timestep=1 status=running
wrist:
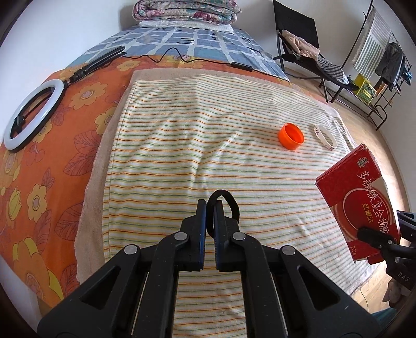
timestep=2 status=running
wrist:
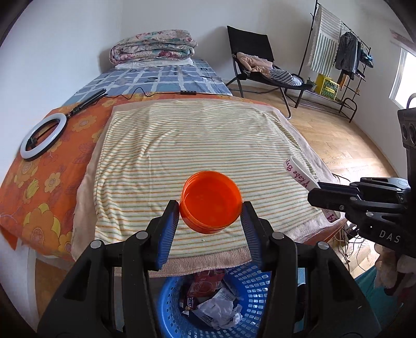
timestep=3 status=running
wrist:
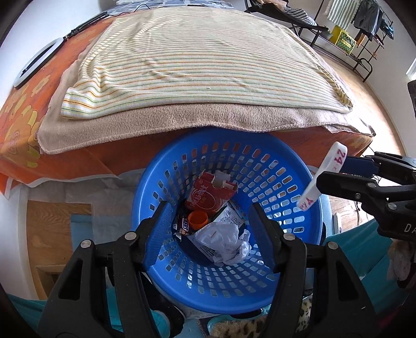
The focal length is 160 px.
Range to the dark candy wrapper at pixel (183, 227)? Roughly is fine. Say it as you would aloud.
thirty-three centimetres

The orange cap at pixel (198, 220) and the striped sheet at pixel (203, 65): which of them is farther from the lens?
the orange cap

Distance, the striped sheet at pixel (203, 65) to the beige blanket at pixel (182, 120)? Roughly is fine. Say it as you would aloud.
ten centimetres

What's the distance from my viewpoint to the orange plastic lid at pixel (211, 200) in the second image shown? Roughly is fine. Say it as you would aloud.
twelve centimetres

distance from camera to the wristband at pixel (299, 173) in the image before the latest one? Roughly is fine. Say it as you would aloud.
fifteen centimetres

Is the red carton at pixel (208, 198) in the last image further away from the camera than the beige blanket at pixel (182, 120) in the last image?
yes

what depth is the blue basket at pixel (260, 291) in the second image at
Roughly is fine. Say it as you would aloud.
twenty-nine centimetres

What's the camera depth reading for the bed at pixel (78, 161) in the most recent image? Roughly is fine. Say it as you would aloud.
twenty centimetres

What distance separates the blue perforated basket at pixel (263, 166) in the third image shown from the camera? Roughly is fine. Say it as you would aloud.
twenty-seven centimetres

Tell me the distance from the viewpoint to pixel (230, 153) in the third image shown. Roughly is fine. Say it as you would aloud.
twenty-seven centimetres

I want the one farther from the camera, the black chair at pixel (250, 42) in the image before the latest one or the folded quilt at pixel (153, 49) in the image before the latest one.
the black chair

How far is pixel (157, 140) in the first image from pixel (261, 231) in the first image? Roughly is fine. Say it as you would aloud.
eighteen centimetres

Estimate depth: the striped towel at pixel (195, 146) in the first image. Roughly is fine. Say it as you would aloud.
twenty-one centimetres

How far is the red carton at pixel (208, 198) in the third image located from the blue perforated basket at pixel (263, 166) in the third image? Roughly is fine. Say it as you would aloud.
fourteen centimetres

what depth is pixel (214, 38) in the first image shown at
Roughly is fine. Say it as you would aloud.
sixty-nine centimetres

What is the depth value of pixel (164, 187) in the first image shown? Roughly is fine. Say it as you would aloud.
eighteen centimetres

